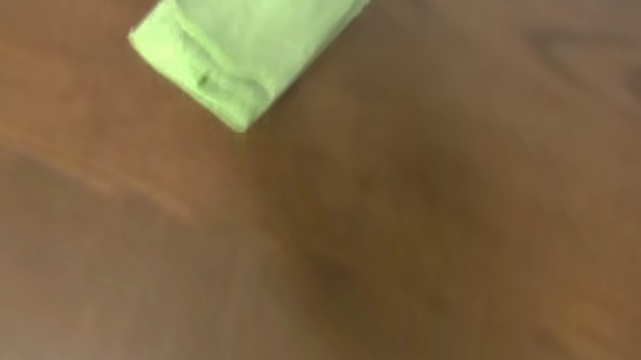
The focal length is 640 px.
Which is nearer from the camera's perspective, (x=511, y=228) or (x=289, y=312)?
(x=289, y=312)

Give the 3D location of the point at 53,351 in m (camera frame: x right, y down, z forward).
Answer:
(-0.168, 0.108, 0.379)

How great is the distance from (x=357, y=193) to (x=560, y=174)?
167 millimetres

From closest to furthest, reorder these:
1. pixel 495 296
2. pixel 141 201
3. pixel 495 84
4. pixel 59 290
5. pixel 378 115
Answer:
1. pixel 59 290
2. pixel 141 201
3. pixel 495 296
4. pixel 378 115
5. pixel 495 84

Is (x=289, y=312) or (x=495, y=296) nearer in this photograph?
(x=289, y=312)

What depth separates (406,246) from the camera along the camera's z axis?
45.9 cm

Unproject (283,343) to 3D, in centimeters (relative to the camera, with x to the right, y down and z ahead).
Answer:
(-2.5, 10.9, 41.4)

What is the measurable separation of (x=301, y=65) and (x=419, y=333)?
0.207m

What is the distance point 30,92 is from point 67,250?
11.8 cm

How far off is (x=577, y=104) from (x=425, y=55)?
5.24 inches

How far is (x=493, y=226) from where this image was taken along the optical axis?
1.580ft

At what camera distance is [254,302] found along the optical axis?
0.419m

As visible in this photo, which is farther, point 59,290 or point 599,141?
point 599,141

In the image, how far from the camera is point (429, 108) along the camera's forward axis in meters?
0.506

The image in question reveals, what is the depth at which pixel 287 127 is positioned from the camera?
471 mm

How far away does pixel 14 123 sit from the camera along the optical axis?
42.4cm

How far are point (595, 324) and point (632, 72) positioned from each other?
226mm

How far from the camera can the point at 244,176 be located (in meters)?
0.449

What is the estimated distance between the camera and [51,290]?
391 millimetres

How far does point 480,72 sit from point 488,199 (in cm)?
10.8

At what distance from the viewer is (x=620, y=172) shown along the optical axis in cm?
52.5

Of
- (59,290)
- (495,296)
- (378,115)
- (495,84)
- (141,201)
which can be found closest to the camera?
(59,290)

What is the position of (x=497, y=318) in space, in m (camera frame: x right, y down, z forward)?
(0.126, 0.100, 0.456)
